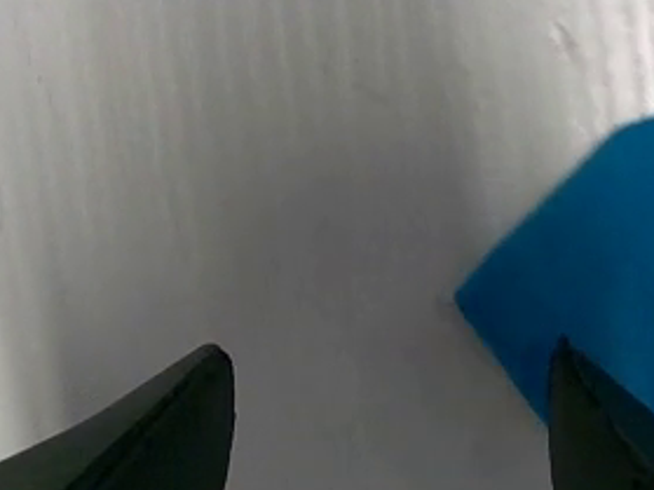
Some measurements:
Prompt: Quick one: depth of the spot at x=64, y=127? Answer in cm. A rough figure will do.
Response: 17 centimetres

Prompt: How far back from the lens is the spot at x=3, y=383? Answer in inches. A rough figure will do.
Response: 7 inches

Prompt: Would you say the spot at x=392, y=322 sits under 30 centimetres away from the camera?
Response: yes

